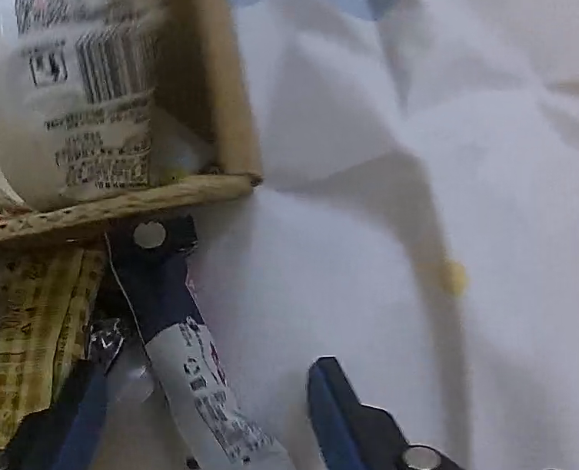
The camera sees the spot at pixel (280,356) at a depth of 14.0cm.
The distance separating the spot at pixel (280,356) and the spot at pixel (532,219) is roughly 9.4cm.
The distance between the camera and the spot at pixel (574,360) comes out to 13.0cm.
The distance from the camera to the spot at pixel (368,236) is 14.8cm.
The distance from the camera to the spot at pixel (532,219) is 14.3cm.
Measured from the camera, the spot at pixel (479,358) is 13.3cm away.
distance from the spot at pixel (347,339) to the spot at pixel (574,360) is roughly 7.7cm
